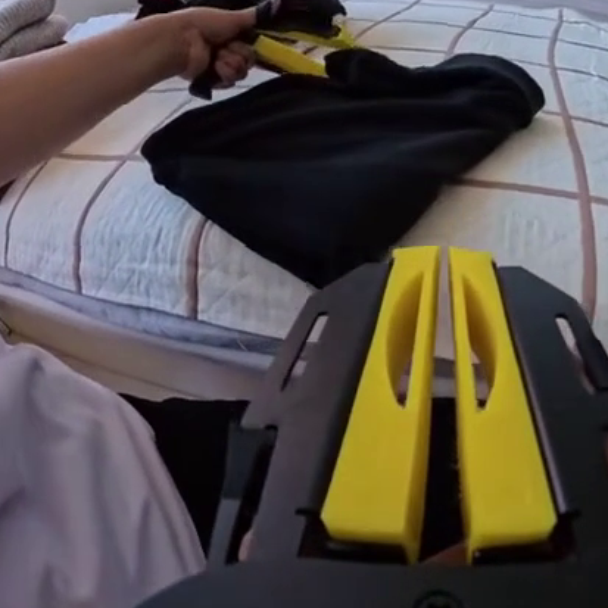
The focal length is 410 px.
is the surface at (489, 140) closer than 240 millimeters to the camera
(yes/no)
no

Need the farther of the surface at (311, 149) and the surface at (533, 449) from the camera. Tell me briefly.
The surface at (311, 149) is farther.

which is nearer, the surface at (467, 30) or the surface at (296, 97)
Tell me briefly.
The nearer one is the surface at (296, 97).

Is the separation between the surface at (495, 474) and the camera under 30 millimeters? (yes/no)
no

